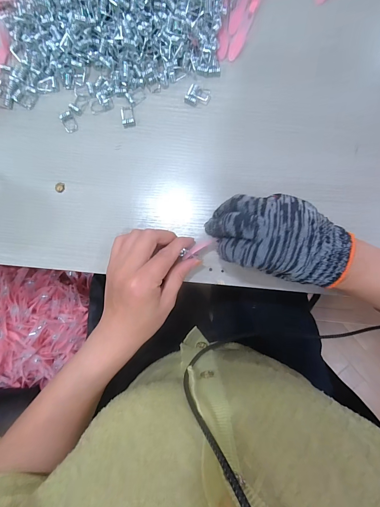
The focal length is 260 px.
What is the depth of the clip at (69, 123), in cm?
30.8
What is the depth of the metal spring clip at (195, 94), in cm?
30.3
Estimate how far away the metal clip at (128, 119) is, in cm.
30.6
